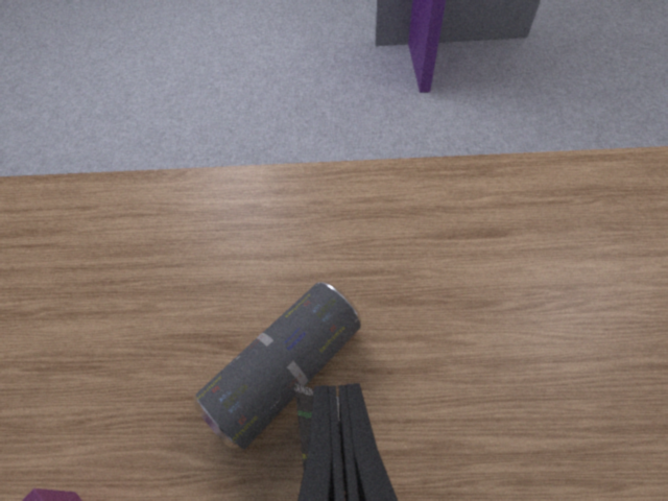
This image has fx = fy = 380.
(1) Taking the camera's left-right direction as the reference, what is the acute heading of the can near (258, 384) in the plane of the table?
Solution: Roughly 47°.
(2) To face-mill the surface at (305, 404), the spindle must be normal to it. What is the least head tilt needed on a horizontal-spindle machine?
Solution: Roughly 26°.
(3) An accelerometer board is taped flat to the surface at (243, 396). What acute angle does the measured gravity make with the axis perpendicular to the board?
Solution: Roughly 18°.
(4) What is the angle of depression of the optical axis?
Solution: Roughly 55°.
